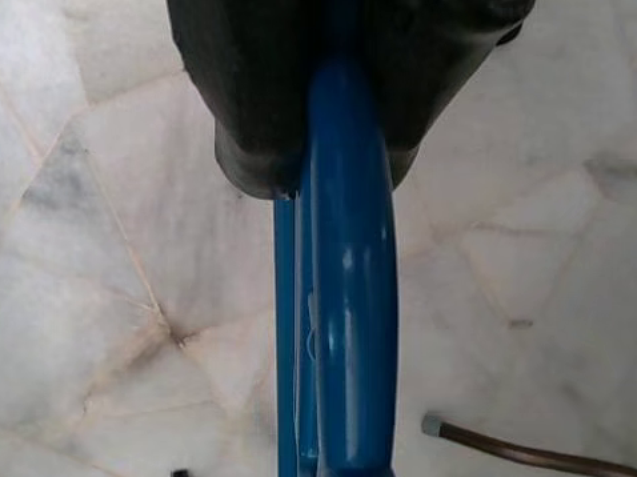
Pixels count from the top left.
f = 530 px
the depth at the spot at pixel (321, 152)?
About 6.1 cm.
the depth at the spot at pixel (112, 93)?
About 61.4 cm.
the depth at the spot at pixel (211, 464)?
About 68.5 cm.
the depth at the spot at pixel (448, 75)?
About 6.7 cm.
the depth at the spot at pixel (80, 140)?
About 62.1 cm.
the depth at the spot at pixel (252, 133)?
About 6.8 cm.
